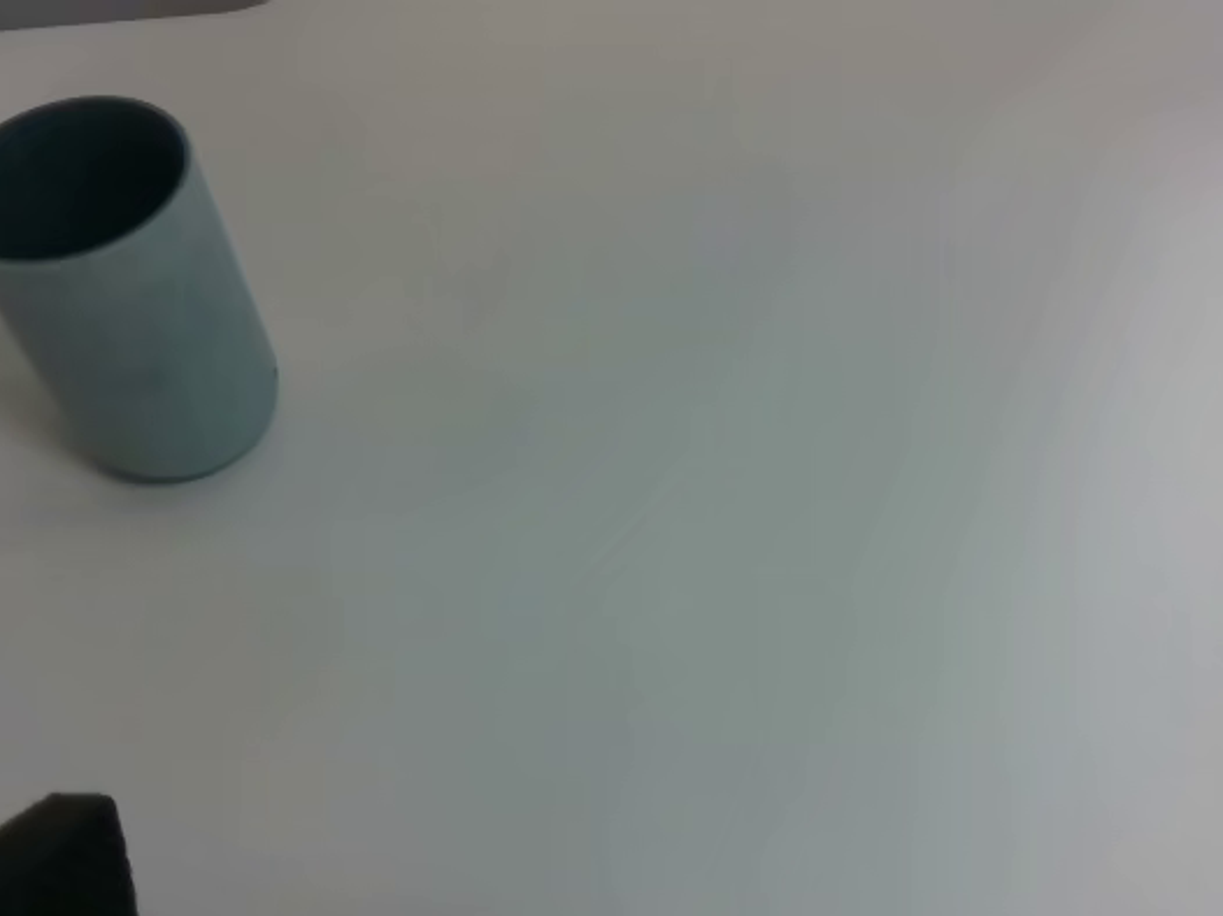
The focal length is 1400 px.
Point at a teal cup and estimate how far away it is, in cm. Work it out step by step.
Pixel: (117, 282)
Endpoints: (11, 337), (230, 245)
Apparent size = √((230 - 11)² + (337 - 245)²) = 238 px
Physical size ≈ 6.4 cm
Depth = focal length · physical size / apparent size = 1400 · 6.4 / 238 = 37.6 cm
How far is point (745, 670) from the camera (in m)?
0.39
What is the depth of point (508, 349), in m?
0.47
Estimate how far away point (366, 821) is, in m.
0.37
